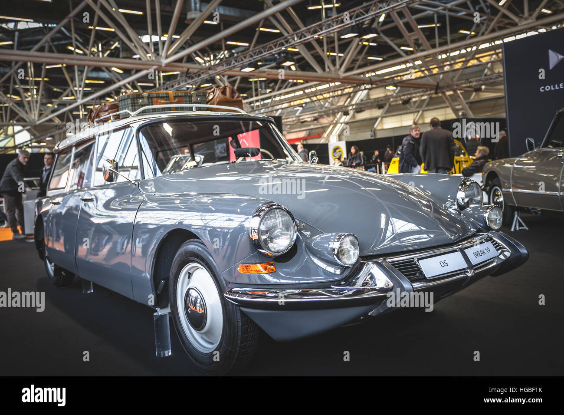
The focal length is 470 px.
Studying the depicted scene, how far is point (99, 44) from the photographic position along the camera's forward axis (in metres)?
17.1

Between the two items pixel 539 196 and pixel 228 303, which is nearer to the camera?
pixel 228 303

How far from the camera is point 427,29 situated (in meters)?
20.2

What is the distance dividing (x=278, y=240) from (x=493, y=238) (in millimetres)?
1563

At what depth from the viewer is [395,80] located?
21672 mm

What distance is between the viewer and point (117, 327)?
3.58 meters

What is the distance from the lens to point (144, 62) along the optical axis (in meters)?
14.2

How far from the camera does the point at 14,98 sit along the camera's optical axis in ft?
83.8

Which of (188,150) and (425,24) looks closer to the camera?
(188,150)

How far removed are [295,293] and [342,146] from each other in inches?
790

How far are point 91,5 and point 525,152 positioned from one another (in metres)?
11.0

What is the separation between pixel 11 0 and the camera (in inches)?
545

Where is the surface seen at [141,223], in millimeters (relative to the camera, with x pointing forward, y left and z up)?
(3027, 909, -105)

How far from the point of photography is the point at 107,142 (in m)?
3.97

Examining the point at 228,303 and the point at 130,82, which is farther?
the point at 130,82

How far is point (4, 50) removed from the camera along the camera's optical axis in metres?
13.0

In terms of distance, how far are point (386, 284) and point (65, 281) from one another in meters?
4.05

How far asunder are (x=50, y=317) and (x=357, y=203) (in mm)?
2841

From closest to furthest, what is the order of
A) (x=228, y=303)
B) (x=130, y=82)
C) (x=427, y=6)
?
(x=228, y=303), (x=427, y=6), (x=130, y=82)

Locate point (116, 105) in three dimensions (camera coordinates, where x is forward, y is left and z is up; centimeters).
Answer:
(624, 221, 136)

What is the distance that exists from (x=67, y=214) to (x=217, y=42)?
16686mm

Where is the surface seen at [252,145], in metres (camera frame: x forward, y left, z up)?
(3.99, 0.25, 0.53)

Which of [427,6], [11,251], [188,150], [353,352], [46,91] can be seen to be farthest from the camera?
[46,91]
